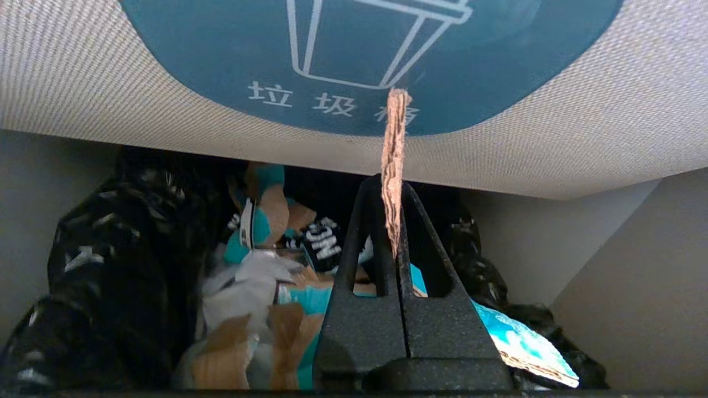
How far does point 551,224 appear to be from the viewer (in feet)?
0.92

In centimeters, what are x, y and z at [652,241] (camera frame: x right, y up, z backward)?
(17.6, -2.3, -21.0)

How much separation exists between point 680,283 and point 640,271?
2.0cm

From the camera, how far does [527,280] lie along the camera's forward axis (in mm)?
301

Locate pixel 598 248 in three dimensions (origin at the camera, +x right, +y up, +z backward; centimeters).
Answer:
(16.6, -3.2, -24.3)

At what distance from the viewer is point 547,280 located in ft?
0.93

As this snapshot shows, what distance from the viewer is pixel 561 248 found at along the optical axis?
0.27 meters

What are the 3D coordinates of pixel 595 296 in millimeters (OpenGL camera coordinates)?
(165, -64, -243)

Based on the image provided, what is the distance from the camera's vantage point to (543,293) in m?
0.28

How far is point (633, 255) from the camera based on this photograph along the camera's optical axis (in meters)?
0.22

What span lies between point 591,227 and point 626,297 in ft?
0.16

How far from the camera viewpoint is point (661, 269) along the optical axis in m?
0.20

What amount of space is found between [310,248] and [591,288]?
0.24m

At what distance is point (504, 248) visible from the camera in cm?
33.0

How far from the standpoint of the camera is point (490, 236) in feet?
1.15
